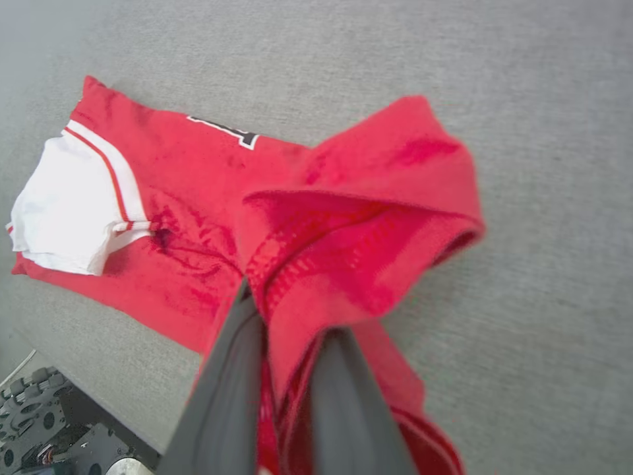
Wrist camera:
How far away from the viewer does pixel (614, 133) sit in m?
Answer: 0.167
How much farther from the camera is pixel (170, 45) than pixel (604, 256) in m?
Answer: 0.135
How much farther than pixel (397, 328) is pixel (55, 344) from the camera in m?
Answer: 0.066
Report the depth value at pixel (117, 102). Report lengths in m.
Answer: 0.258
